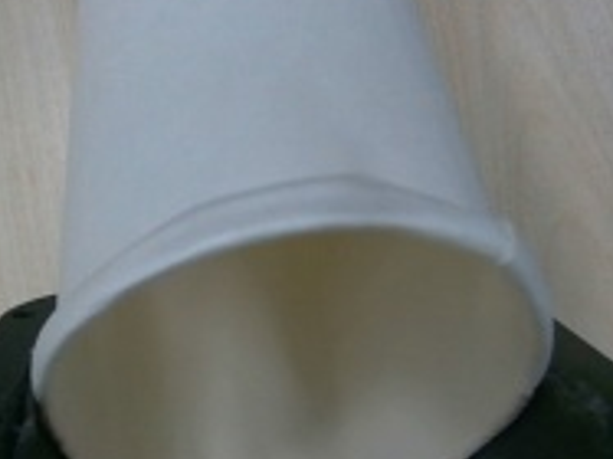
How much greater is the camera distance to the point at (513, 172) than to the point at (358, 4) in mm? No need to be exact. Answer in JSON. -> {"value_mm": 131}
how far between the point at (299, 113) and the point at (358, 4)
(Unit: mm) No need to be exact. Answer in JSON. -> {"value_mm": 19}
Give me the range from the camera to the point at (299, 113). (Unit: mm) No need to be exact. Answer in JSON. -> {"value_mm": 63}
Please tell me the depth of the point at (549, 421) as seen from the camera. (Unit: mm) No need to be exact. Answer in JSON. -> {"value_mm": 78}
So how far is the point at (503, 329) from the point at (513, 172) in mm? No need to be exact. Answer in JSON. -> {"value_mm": 142}
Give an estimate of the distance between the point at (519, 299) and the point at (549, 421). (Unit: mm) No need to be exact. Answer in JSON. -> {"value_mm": 18}
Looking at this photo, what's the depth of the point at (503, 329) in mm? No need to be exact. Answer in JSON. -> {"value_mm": 71}
